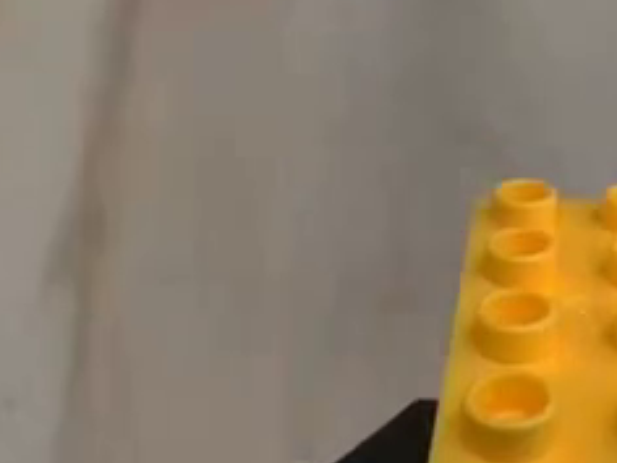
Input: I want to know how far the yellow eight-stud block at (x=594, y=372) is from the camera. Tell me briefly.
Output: Looks like 8.6 cm.
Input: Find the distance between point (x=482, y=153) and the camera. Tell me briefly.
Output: 24.2 cm, roughly.
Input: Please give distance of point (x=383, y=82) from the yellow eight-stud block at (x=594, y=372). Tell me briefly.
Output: I'd say 18.7 cm.
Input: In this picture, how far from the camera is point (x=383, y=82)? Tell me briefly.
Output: 26.3 cm, roughly.
